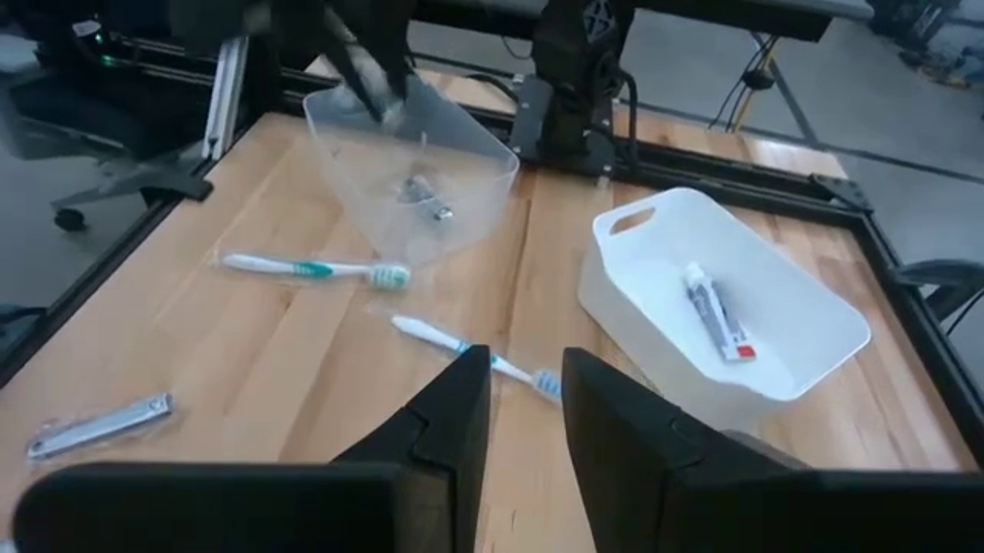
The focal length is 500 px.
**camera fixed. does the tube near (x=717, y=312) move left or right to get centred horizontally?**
left

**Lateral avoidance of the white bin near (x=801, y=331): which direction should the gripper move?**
left

